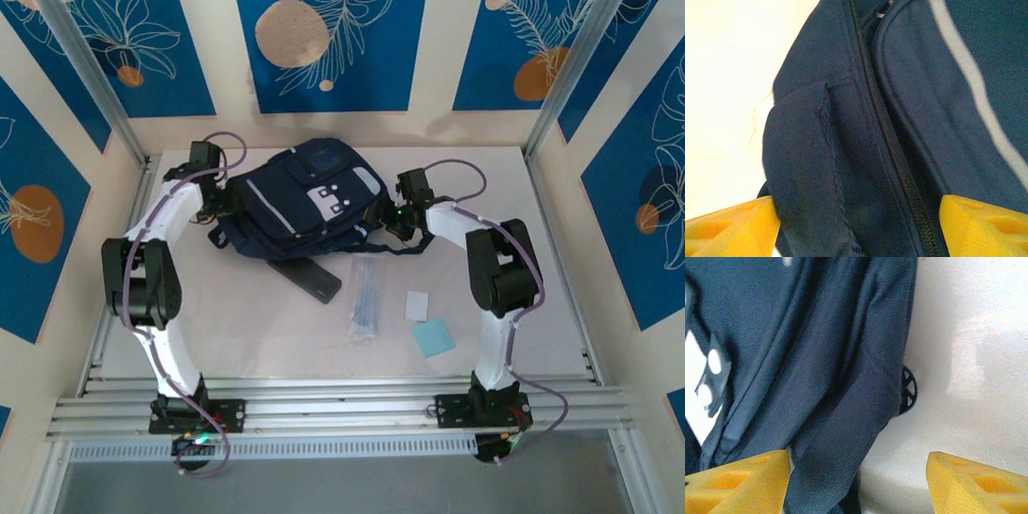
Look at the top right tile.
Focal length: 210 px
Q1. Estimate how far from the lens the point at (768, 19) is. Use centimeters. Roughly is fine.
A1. approximately 19 centimeters

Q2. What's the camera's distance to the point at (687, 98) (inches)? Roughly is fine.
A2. approximately 7 inches

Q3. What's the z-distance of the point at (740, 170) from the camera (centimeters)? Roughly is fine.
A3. approximately 19 centimeters

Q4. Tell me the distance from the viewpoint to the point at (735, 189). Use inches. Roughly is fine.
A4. approximately 7 inches

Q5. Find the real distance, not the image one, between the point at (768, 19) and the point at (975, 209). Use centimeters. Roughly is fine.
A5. approximately 21 centimeters

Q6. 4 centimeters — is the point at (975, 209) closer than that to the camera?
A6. no

